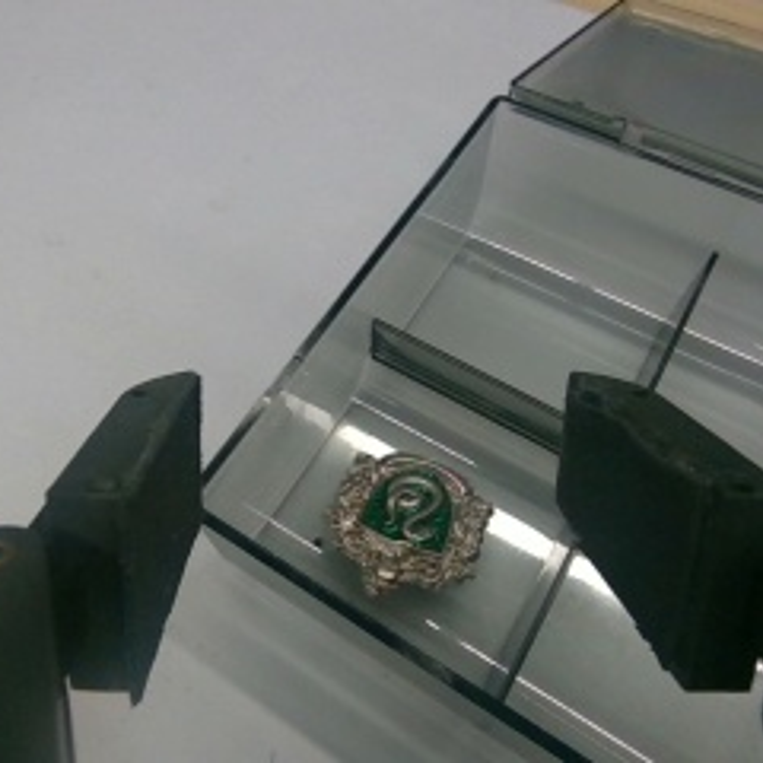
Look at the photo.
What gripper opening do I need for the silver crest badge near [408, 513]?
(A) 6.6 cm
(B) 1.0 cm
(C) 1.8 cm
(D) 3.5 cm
D
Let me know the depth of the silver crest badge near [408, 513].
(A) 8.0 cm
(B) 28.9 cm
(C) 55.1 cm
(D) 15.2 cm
D
